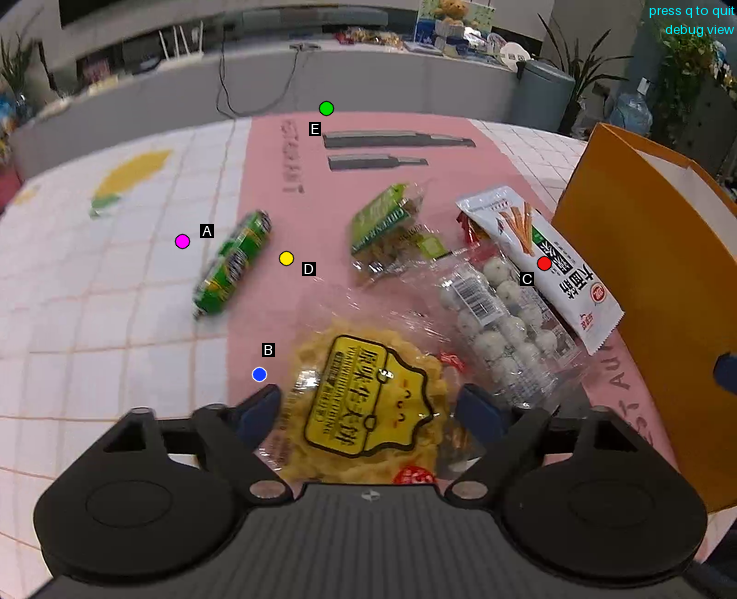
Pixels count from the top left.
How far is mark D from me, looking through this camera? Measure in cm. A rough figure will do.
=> 23
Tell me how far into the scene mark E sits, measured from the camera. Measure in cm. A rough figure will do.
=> 123
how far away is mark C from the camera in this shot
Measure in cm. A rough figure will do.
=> 20
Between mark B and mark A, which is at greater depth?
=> mark A
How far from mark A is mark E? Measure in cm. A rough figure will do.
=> 127
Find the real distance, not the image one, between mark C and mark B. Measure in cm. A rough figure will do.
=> 18
